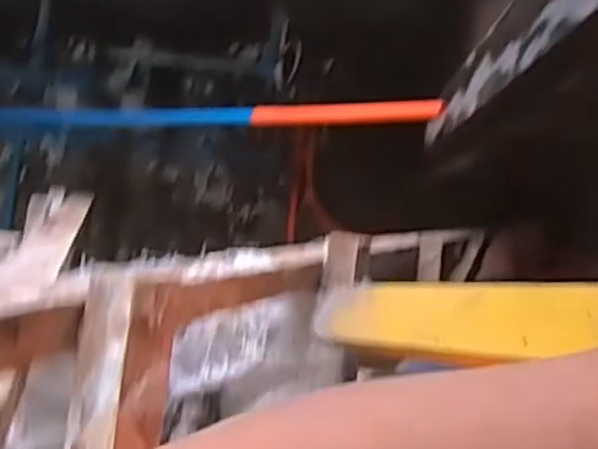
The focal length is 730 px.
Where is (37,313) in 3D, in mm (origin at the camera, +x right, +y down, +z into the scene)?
(-125, 41, 352)

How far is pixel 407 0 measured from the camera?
5.469 feet

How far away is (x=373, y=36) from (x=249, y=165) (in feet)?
1.498

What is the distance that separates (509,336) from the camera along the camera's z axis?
0.450 meters

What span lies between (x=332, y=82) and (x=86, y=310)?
158.0 cm

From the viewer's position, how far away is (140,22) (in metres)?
1.806

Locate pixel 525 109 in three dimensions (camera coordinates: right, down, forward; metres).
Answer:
(0.312, -0.161, 0.997)

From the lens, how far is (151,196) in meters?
1.919

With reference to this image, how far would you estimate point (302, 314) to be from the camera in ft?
2.264

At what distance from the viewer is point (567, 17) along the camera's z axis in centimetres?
47.6

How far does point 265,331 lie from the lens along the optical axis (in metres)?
0.752

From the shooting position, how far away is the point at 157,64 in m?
1.863

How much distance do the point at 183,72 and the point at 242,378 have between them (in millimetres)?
1260

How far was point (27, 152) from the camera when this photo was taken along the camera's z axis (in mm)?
1893

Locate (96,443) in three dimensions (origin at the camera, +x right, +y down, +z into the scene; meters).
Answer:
(-0.099, 0.104, 0.368)
